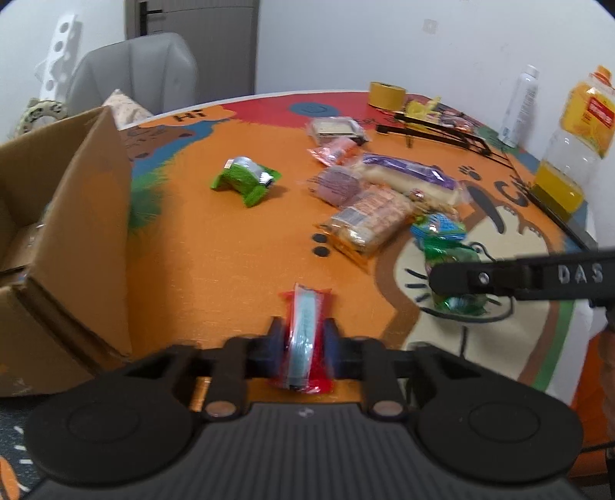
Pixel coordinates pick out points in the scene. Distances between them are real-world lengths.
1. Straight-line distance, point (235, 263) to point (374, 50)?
around 1137 millimeters
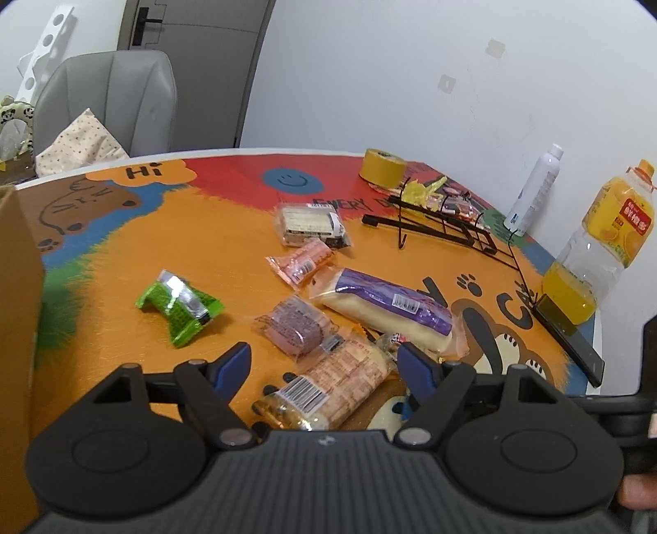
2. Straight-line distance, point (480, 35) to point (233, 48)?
around 1458 millimeters
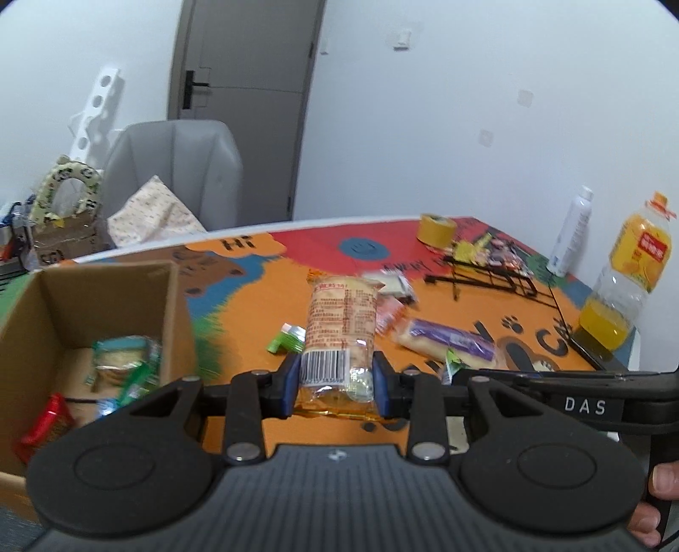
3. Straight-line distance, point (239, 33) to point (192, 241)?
around 1658 millimeters
